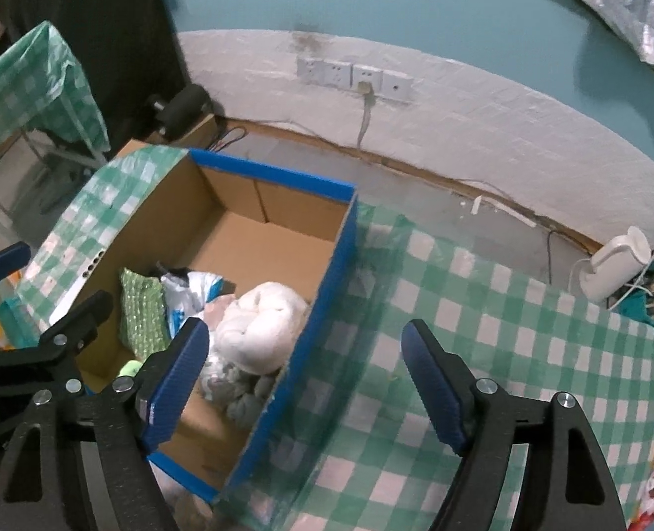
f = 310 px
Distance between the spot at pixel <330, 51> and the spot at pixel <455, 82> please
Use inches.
13.5 inches

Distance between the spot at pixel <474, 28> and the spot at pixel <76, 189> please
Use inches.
60.0 inches

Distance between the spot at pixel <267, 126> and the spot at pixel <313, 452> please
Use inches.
41.3 inches

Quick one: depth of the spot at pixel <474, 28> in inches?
18.4 inches

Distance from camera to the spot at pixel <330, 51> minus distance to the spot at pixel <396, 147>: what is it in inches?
-7.8 inches

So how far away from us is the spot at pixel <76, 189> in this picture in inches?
38.1 inches

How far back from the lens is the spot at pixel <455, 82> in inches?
24.0 inches

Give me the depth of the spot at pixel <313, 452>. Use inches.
10.4 inches

